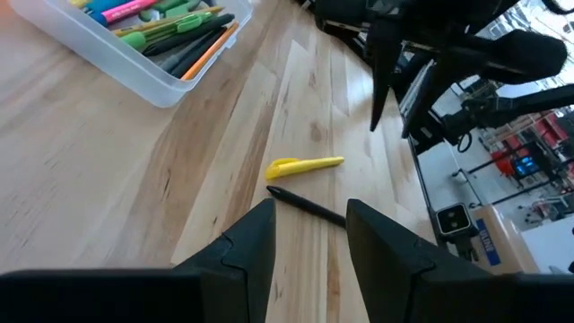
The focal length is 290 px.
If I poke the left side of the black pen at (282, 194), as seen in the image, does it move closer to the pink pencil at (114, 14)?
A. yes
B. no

B

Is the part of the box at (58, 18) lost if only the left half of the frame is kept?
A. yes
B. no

B

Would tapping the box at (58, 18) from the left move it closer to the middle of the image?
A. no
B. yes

B

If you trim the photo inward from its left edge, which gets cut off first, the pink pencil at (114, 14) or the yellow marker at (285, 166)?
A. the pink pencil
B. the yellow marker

A

